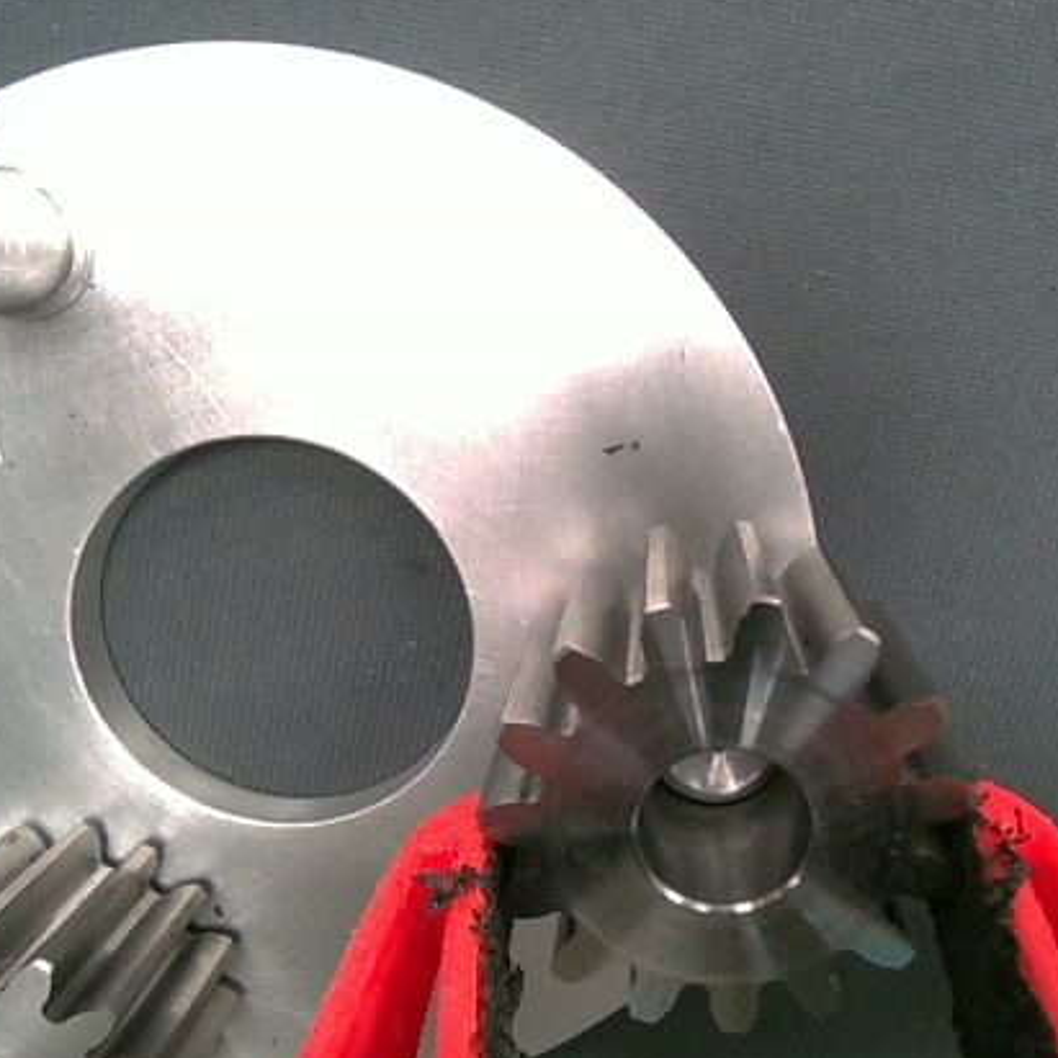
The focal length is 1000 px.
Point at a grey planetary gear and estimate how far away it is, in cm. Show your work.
Position in the image: (701, 788)
Edge pixels: (564, 914), (877, 667)
Size in pixels = √((877 - 564)² + (914 - 667)²) = 399 px
True size ≈ 3.4 cm
Distance from the camera = focal length · true size / size in pixels = 1000 · 3.4 / 399 = 8.5 cm
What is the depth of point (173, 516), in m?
0.122
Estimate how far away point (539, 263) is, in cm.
11.0
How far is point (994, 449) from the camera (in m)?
0.121
